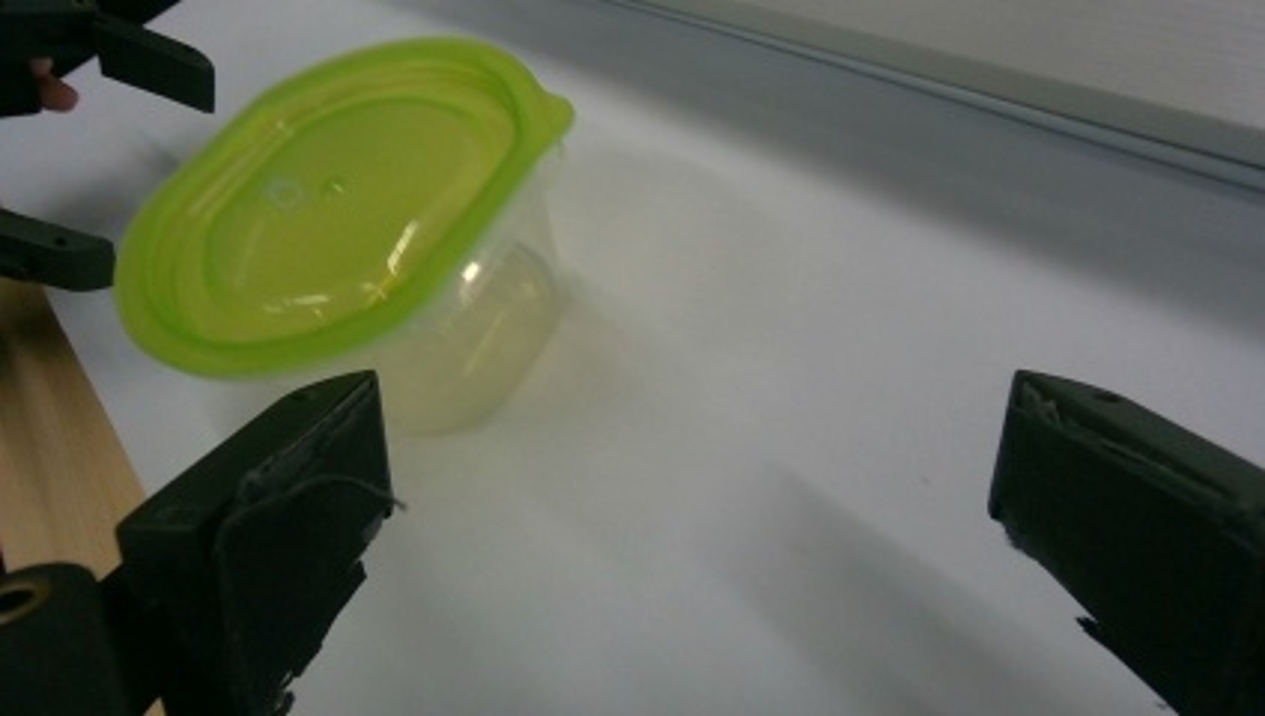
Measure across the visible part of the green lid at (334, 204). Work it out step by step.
Real size ~ 10.4 cm
Opposite edges: (174, 365), (491, 48)
Apparent size = sqrt((491 - 174)**2 + (365 - 48)**2) = 448 px
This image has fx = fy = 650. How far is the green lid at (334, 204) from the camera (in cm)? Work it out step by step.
Distance = focal length * real size / apparent size = 650 * 10.4 / 448 = 15.1 cm
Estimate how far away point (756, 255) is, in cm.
18.5
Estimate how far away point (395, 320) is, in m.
0.128
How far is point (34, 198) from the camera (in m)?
0.304
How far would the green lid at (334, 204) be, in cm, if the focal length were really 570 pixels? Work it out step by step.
Distance = focal length * real size / apparent size = 570 * 10.4 / 448 = 13.2 cm
